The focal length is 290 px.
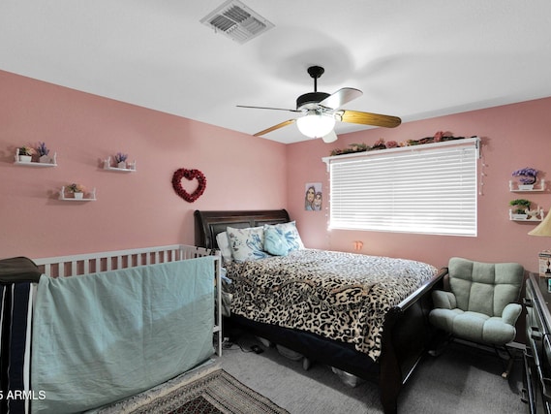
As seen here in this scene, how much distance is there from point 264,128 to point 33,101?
7.70 ft

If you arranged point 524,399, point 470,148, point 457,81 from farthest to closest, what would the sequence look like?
1. point 470,148
2. point 457,81
3. point 524,399

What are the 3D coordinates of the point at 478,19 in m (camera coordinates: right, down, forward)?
(1.16, -1.07, 1.59)

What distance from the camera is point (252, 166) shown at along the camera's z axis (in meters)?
4.19

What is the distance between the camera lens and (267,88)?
257cm

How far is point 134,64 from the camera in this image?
7.16ft

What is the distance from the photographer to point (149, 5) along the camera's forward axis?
60.8 inches

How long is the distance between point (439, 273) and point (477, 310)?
0.46 m

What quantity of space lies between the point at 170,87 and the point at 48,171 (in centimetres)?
126

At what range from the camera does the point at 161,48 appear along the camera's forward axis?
1.96m

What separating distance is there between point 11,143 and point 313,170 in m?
3.39

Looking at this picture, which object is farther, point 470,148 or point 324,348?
point 470,148

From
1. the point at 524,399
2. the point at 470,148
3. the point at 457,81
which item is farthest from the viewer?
the point at 470,148

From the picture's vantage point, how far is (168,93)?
272cm

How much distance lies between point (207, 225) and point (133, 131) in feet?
4.21

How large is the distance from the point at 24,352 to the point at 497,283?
373 centimetres

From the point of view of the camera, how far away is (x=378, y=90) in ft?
8.47

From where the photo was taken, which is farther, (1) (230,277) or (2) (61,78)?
(1) (230,277)

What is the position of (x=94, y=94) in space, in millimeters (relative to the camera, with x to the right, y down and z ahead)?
(-1699, -1057, 2753)

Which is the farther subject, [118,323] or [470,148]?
[470,148]

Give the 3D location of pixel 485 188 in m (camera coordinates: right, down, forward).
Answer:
(2.23, -0.19, 2.94)

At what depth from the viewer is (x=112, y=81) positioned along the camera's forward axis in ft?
8.17

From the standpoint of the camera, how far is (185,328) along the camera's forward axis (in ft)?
7.97
